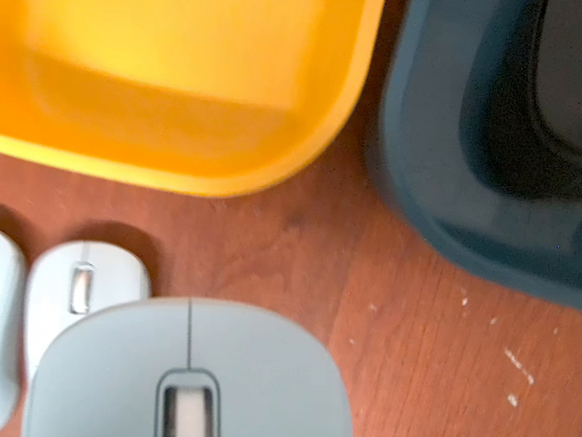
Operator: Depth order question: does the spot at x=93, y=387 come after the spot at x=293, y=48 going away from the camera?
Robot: No.
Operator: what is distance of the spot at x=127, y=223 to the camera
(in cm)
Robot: 19.8 centimetres.
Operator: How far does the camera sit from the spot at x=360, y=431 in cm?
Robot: 21.5 centimetres.
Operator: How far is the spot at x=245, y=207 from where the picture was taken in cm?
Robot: 20.5 centimetres.
